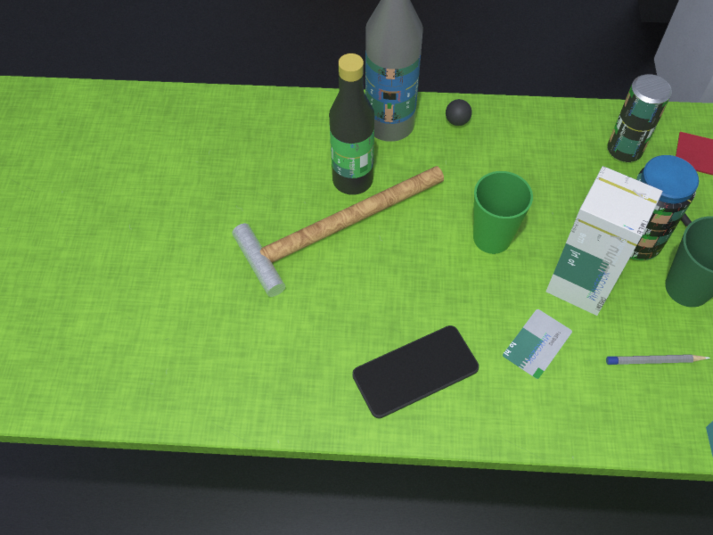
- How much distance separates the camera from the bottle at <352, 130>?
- Around 102.0 centimetres.
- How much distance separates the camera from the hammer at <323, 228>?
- Around 108.3 centimetres.
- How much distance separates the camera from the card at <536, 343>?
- Around 101.8 centimetres.
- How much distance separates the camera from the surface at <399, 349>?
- Around 100.7 centimetres.
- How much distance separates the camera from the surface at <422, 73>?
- Around 220.2 centimetres.
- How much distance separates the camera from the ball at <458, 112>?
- Around 117.3 centimetres.
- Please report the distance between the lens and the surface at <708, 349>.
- Around 101.3 centimetres.
